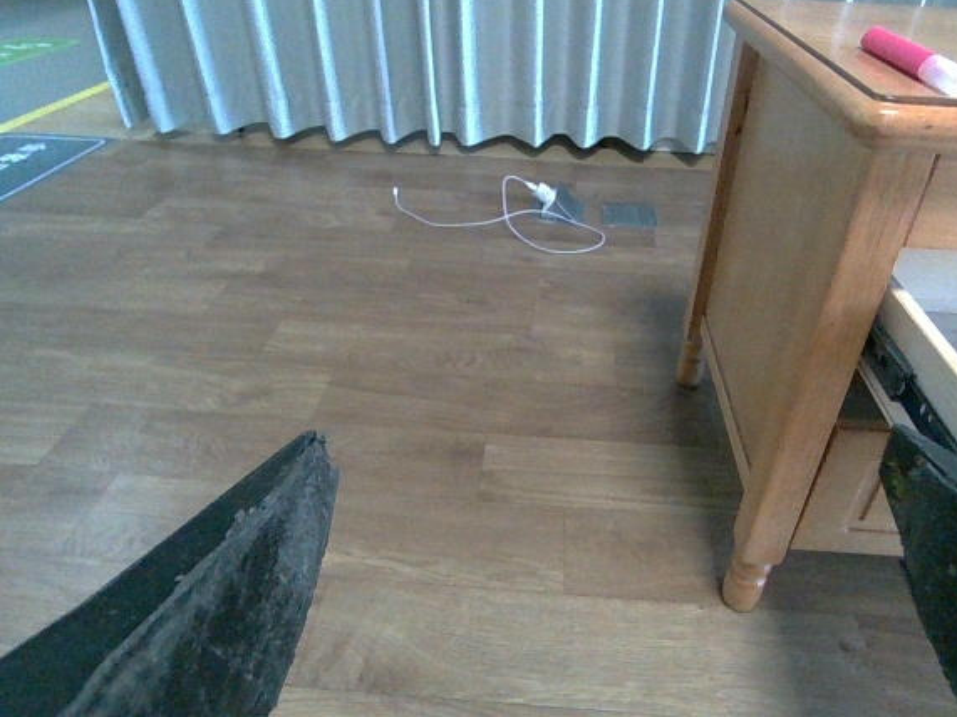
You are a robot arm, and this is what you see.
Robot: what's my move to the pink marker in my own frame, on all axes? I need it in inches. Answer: 9 right, 0 up, 15 forward
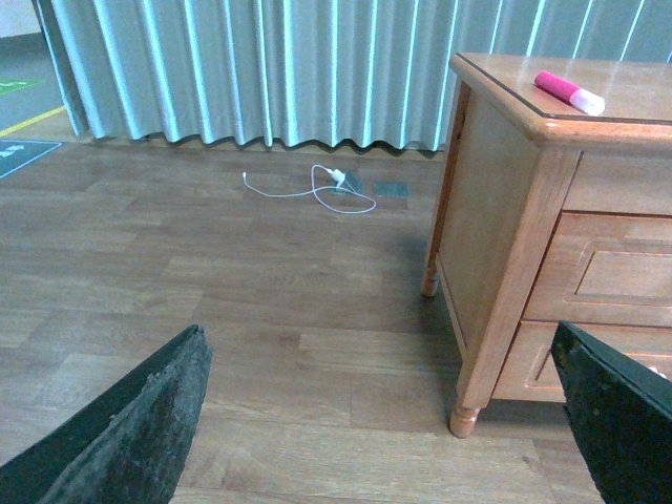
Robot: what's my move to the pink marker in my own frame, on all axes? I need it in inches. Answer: 9 right, 0 up, 15 forward
